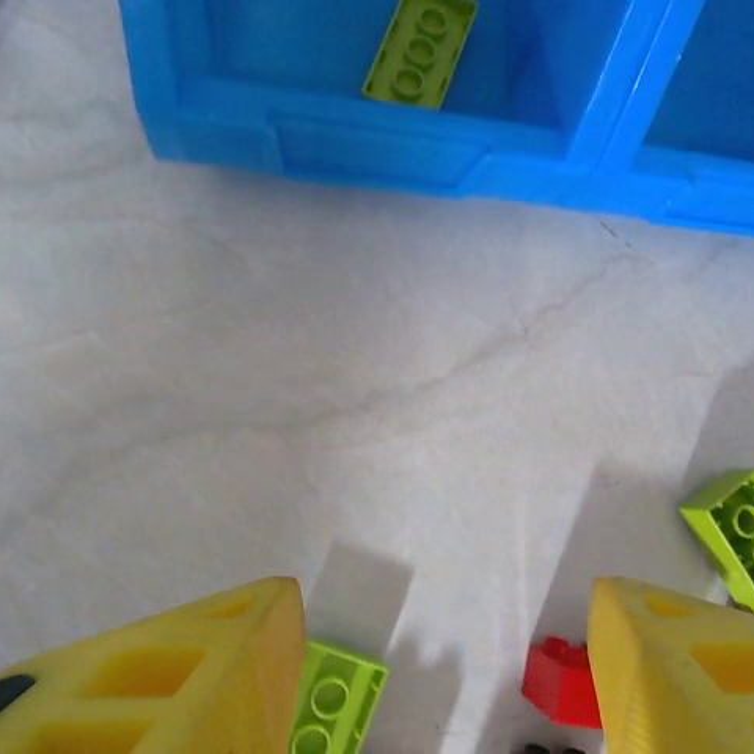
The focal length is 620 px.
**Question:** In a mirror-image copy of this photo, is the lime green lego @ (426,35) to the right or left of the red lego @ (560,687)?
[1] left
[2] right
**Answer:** 2

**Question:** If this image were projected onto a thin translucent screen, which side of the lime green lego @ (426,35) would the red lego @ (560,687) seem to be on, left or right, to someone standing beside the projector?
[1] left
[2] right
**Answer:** 2

